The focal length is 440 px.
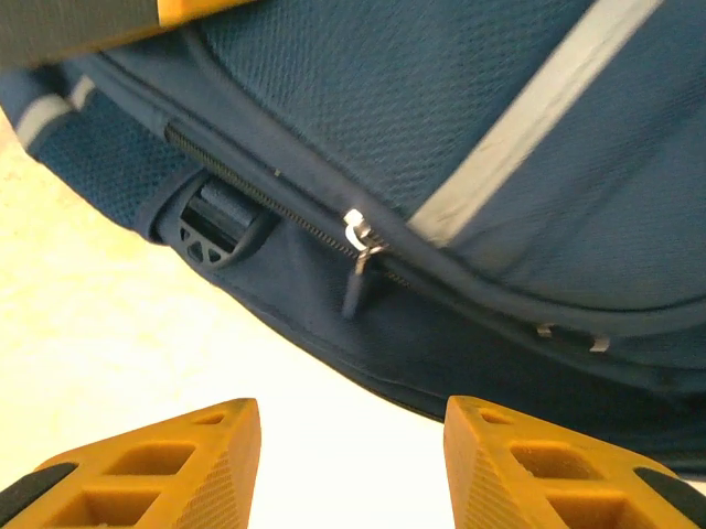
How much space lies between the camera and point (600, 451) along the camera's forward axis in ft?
0.22

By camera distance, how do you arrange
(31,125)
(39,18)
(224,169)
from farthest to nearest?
(31,125)
(224,169)
(39,18)

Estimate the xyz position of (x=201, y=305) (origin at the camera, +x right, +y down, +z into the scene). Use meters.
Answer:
(-0.068, 0.020, 0.197)

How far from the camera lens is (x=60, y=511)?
5.5cm

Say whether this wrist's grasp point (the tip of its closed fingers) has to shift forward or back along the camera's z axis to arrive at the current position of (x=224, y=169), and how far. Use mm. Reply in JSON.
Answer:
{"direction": "forward", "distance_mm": 38}

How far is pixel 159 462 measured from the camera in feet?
0.24

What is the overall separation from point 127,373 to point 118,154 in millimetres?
102

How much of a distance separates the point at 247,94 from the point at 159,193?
7.7 centimetres

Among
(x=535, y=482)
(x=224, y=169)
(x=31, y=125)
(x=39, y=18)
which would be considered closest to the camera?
(x=535, y=482)

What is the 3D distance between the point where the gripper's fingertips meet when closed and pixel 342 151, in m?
0.06

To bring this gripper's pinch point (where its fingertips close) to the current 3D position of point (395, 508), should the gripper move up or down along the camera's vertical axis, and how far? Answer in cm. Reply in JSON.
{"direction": "down", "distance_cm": 5.9}

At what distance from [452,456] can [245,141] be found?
0.09m

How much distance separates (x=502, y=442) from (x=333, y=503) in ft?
0.40

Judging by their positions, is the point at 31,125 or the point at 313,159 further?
the point at 31,125

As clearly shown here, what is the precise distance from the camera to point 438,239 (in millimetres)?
94

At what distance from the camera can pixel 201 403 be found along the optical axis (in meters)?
0.19

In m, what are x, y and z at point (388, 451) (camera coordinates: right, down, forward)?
(0.015, 0.072, 0.165)

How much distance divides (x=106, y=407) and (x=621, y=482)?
21.9 centimetres

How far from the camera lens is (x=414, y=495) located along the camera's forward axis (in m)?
0.16

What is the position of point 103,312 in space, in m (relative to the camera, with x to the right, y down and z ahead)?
(-0.123, 0.025, 0.214)

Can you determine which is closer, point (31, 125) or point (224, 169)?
point (224, 169)

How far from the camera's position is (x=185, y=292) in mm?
200

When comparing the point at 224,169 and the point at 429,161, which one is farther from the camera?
the point at 224,169

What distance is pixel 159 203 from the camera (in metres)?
0.16

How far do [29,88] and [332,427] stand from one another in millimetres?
191

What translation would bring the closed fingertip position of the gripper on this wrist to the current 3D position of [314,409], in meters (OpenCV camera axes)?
(-0.015, 0.026, 0.082)

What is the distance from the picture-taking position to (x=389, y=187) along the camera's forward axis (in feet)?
0.31
